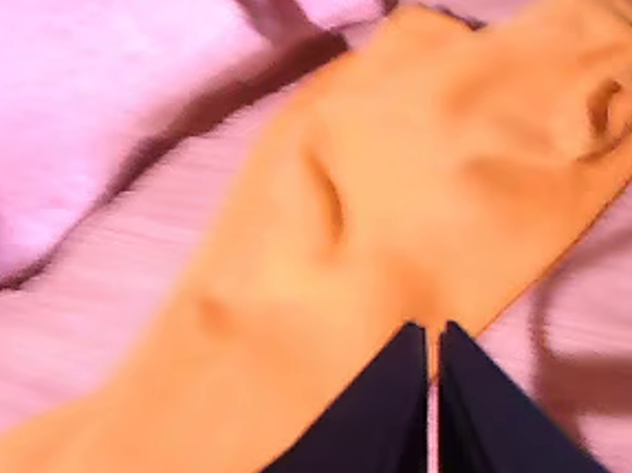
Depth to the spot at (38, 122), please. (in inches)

11.3 in

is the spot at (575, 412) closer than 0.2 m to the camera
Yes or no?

No

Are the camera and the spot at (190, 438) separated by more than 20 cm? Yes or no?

Yes

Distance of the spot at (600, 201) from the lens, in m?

0.264 m

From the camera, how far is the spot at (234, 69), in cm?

27.5 cm

